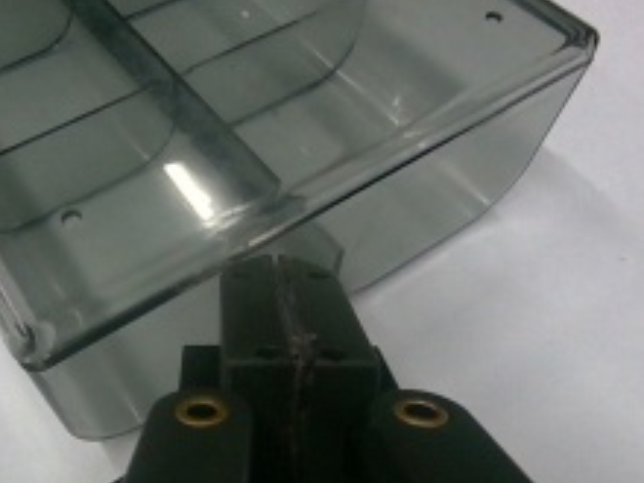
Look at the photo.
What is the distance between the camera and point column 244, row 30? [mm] About 203 mm
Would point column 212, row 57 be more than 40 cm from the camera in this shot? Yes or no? No
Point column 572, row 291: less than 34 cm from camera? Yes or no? Yes
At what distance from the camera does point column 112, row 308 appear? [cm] About 9.1 cm
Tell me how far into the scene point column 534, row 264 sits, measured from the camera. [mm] About 163 mm
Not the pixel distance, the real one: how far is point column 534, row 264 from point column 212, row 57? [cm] About 10.8 cm
